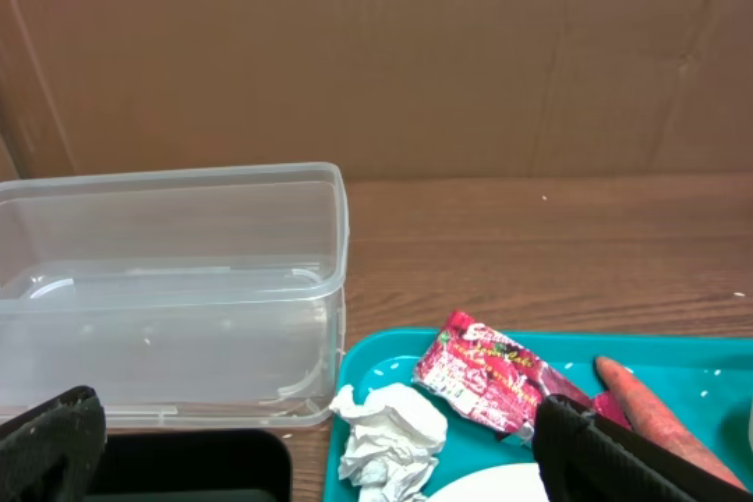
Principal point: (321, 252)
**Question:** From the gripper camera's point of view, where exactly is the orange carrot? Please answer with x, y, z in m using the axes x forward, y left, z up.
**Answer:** [0.248, -0.186, -0.095]

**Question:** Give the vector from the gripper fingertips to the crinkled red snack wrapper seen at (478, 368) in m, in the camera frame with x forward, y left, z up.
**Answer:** [0.196, -0.103, -0.041]

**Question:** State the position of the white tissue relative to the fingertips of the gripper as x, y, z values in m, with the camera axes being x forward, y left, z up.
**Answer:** [0.150, -0.043, -0.060]

